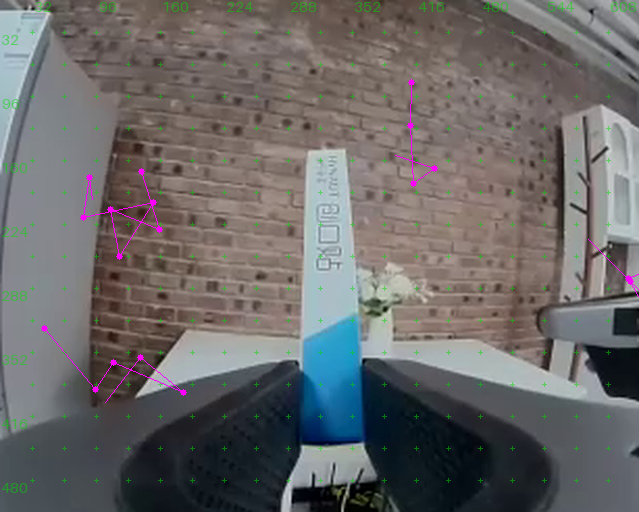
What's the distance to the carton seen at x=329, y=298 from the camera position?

About 125 mm.

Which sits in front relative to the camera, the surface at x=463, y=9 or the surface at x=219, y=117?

The surface at x=219, y=117.

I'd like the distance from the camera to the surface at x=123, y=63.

About 1000 mm.

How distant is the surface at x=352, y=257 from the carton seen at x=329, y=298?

About 20 mm.

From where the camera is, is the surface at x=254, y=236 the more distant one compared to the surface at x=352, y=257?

Yep.

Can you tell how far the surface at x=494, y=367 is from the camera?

About 1023 mm.

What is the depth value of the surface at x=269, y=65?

About 1122 mm.

